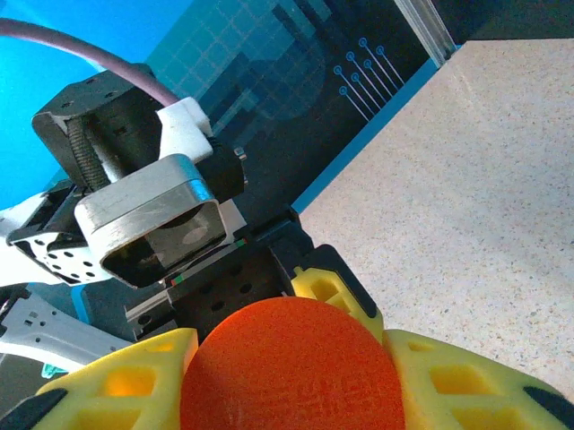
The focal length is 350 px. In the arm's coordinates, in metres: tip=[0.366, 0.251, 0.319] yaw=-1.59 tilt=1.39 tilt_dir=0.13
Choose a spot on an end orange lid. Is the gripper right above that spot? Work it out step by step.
End orange lid: pixel (290, 363)
Where the gripper would land: (293, 348)
Gap right in the image ≈ 0.008 m
Gap up in the image ≈ -0.012 m
Image right, in the arm's axes = (cos(yaw), sin(yaw)) = (cos(-1.59), sin(-1.59)) = (-0.019, -1.000)
Image up, in the arm's axes = (-sin(yaw), cos(yaw)) = (1.000, -0.019)
Move = gap right * image right + gap up * image up = 0.008 * (-0.019, -1.000) + (-0.012) * (1.000, -0.019) = (-0.012, -0.008) m
New position = tip + move = (0.366, 0.251) + (-0.012, -0.008) = (0.354, 0.243) m
Length of the move = sqrt((-0.012)^2 + (-0.008)^2) = 0.014 m
Lined up (within 0.02 m)? 0.014 < 0.02, so yes
